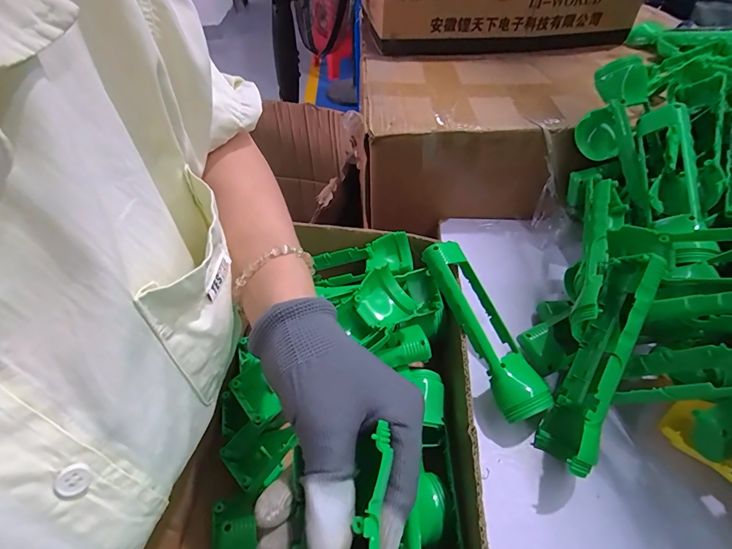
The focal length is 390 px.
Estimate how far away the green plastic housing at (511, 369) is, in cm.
33.7
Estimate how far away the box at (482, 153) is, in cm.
55.4
